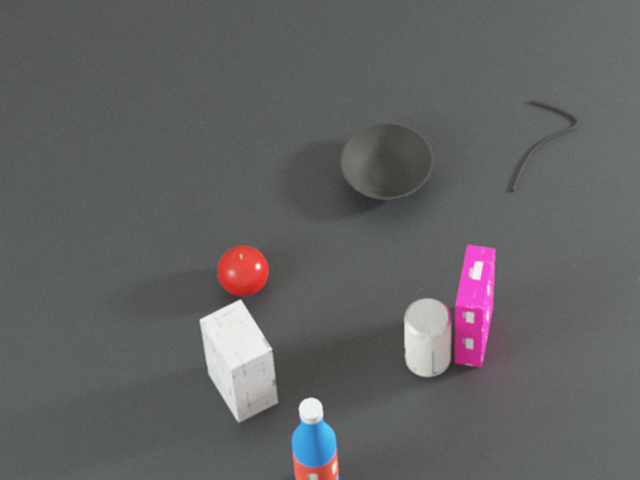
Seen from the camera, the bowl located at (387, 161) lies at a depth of 3.70 meters.
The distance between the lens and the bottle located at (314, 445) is 3.27 meters.
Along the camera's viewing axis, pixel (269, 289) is 3.59 meters out.
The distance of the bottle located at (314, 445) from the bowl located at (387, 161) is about 0.60 meters.
